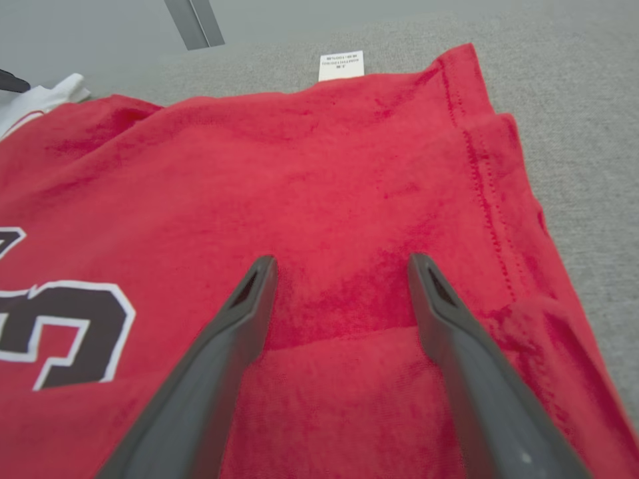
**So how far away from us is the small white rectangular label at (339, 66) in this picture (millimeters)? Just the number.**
192

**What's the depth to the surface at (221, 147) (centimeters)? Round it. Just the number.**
16

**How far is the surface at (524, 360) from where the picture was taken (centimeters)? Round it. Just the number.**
8

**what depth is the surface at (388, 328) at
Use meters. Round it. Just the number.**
0.10

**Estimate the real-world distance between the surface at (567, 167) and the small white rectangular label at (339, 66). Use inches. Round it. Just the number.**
5

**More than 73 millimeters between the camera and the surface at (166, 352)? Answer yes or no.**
yes

